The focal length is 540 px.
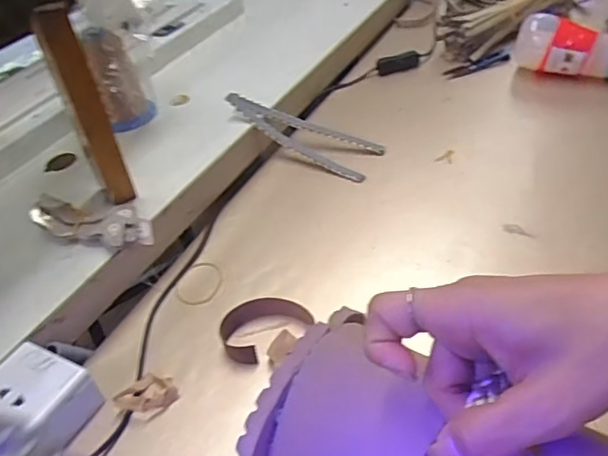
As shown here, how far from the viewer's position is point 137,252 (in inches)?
19.05

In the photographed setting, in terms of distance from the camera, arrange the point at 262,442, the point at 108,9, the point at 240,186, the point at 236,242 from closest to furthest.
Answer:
the point at 262,442
the point at 236,242
the point at 240,186
the point at 108,9

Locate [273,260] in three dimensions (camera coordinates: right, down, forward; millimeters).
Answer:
(-28, 30, 497)

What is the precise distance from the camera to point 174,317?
0.46 metres

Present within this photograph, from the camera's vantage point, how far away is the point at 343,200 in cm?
55.0

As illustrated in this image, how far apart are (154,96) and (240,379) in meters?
0.42

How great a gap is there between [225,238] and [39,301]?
0.549ft

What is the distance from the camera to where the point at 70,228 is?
0.50 m

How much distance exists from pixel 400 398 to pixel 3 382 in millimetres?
297

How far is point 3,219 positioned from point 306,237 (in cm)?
29.7

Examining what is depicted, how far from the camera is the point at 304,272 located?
48.7cm

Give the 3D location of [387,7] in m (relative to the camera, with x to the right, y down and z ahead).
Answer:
(0.130, -0.343, 0.832)

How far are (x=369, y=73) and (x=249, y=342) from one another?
0.44m

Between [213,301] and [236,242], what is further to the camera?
[236,242]

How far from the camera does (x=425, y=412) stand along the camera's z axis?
245mm

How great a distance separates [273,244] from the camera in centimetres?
50.9

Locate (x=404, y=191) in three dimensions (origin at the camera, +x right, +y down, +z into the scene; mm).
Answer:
(104, -37, 550)

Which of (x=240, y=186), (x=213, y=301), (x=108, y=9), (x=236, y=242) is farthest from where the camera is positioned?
(x=108, y=9)

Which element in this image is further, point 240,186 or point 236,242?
point 240,186

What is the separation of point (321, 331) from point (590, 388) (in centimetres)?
14.0

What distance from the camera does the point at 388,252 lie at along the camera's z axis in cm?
49.1

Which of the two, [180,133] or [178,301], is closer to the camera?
[178,301]

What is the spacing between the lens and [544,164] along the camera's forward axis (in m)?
0.54
